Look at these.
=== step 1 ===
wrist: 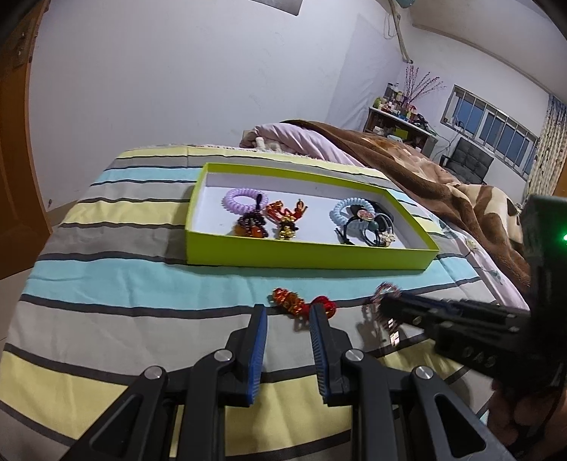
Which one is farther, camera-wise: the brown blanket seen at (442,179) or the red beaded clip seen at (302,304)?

brown blanket

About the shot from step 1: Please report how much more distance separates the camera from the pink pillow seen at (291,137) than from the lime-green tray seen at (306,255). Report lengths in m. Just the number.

0.490

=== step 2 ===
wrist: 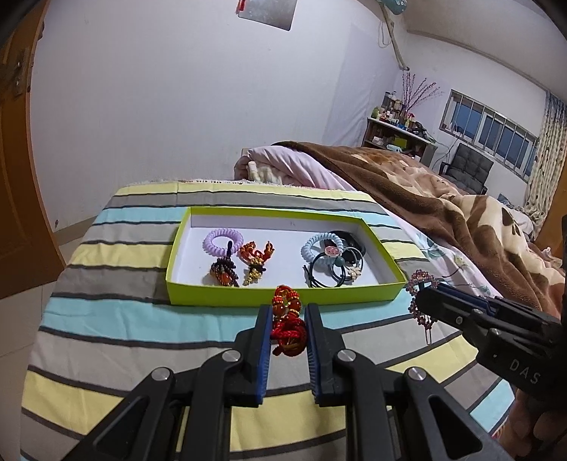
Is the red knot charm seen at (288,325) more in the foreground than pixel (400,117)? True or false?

true

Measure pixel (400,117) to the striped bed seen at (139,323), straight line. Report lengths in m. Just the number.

2.857

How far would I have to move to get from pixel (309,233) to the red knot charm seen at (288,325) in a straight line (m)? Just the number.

0.262

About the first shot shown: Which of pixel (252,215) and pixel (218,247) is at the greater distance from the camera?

pixel (252,215)

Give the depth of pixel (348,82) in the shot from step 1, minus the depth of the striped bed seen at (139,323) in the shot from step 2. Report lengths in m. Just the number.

1.535

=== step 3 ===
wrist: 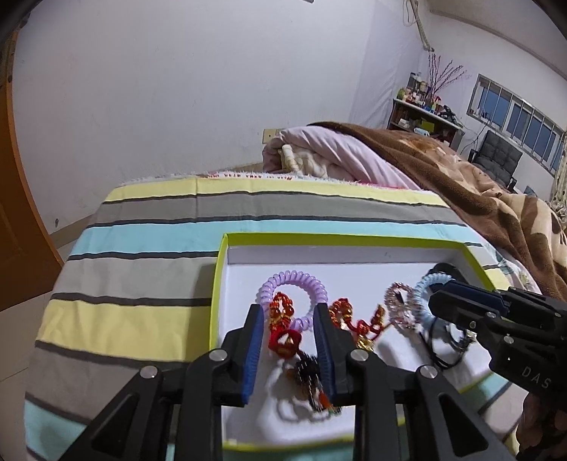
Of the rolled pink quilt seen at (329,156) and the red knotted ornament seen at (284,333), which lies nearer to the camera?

red knotted ornament

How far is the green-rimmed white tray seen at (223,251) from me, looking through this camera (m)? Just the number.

0.173

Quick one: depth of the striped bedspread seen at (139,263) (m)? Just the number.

0.182

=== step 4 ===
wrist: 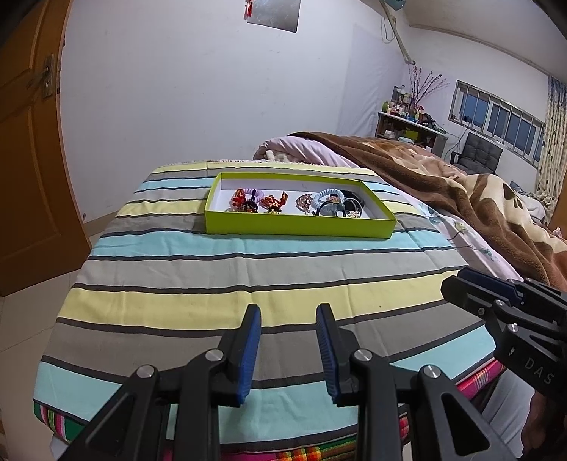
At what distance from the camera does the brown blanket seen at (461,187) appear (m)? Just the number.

0.674

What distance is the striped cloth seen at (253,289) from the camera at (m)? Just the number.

0.233

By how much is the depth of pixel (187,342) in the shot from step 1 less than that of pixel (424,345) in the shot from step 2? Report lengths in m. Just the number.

0.089

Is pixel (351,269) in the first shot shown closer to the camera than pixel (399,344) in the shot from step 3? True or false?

false

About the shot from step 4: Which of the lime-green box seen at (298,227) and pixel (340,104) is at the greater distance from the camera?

pixel (340,104)

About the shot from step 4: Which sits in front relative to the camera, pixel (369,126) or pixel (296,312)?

pixel (296,312)

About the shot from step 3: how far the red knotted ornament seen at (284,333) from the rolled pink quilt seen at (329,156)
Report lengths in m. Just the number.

0.514

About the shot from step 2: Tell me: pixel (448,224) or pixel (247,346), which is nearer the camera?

pixel (247,346)

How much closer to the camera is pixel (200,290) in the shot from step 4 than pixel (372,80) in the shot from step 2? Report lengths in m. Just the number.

1.675

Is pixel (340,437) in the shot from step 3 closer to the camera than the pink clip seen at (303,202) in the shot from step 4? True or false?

true

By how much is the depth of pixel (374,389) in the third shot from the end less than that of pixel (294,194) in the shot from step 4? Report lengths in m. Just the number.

0.376

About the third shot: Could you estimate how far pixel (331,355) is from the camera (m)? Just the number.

0.076

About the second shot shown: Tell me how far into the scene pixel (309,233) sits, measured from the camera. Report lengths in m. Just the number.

0.370

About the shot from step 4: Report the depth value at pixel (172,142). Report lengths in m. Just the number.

1.190

